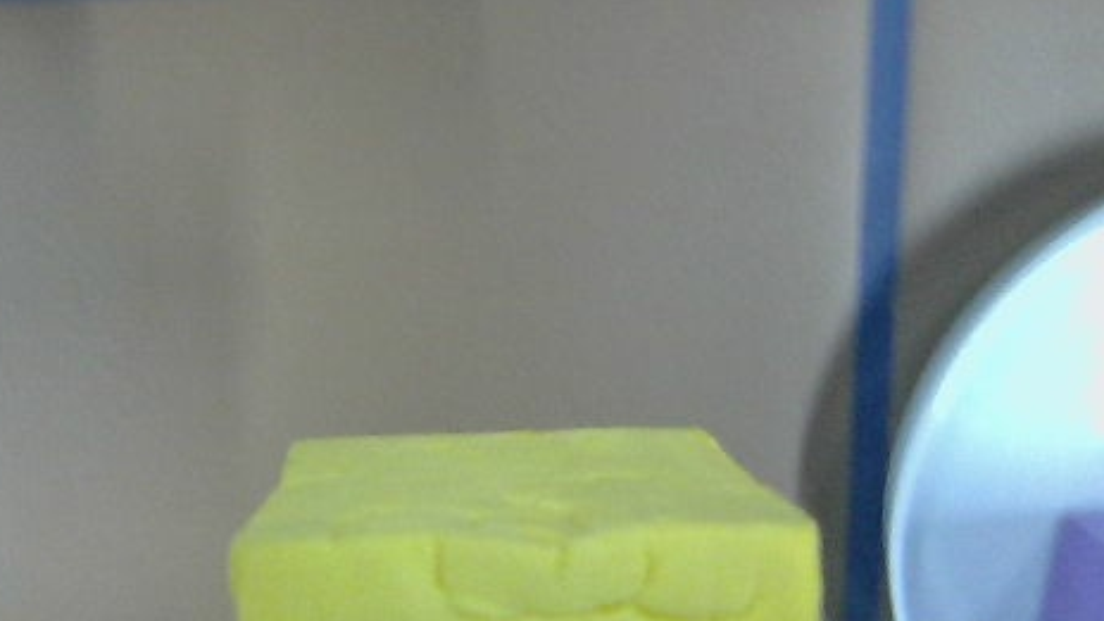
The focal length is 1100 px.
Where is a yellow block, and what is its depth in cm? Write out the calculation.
Position in the image: (534, 612)
Edges: (236, 611), (819, 611)
Apparent size = 819 - 236 = 583 px
Real size ≈ 6.0 cm
Distance from the camera = focal length * real size / apparent size = 1100 * 6.0 / 583 = 11.3 cm
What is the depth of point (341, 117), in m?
0.27
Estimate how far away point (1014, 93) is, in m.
0.28
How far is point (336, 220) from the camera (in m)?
0.28
